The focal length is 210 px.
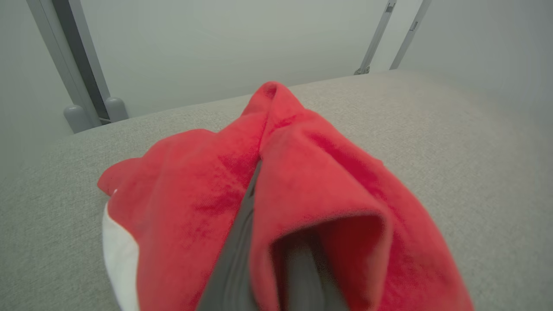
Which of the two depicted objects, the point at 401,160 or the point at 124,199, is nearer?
the point at 124,199

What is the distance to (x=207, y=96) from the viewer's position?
656 millimetres

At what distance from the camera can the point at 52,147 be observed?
0.771 ft

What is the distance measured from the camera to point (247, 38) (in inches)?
23.96

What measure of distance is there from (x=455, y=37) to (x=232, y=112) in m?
0.924

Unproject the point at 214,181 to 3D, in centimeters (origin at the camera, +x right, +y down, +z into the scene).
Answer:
(-2.4, 1.1, 8.5)

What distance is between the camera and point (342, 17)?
30.24 inches

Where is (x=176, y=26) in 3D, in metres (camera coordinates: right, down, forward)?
(-0.229, -0.299, 0.483)

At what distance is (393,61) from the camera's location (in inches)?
38.80

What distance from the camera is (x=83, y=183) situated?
19.0 cm

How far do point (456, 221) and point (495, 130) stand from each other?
301 mm

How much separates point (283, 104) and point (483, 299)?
0.216 metres

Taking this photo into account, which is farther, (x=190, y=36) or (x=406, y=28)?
(x=406, y=28)

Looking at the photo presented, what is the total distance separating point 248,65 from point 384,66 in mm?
728

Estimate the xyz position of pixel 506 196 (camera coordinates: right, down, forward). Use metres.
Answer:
(0.284, 0.052, 0.242)

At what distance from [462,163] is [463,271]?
0.169 m

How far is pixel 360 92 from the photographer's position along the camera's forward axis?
0.417 meters

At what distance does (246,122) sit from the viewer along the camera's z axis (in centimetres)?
10.6

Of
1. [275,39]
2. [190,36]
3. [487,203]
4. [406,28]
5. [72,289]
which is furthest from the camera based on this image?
[406,28]

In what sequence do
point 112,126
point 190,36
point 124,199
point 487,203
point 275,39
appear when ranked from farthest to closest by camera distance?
point 275,39 → point 190,36 → point 112,126 → point 487,203 → point 124,199

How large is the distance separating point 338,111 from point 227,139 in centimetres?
27.8

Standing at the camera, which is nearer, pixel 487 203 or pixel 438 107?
pixel 487 203

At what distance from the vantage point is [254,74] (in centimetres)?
70.9
